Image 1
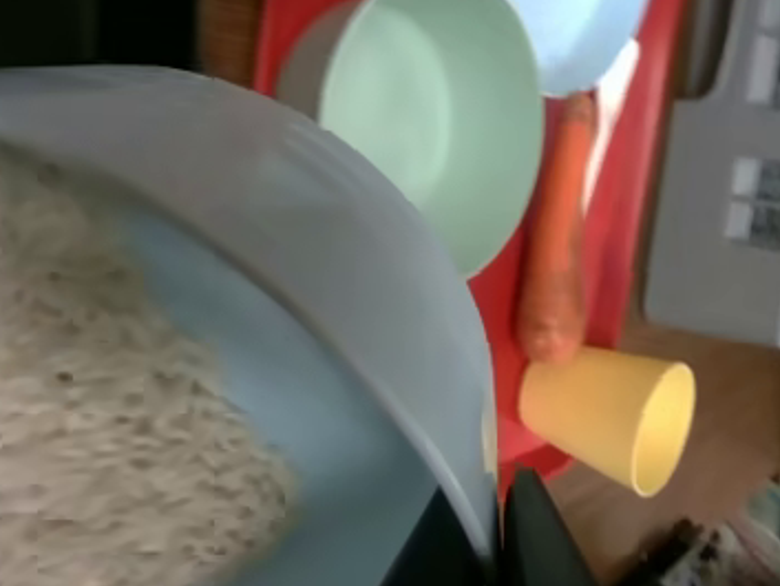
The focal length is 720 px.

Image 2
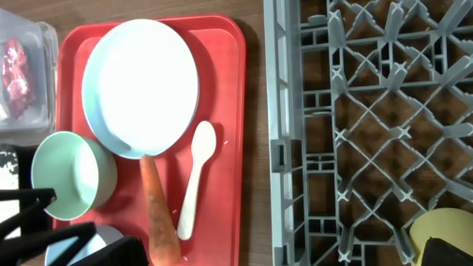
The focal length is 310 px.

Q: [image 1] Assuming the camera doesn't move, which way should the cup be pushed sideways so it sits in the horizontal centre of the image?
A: Left
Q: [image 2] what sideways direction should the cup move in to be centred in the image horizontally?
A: Right
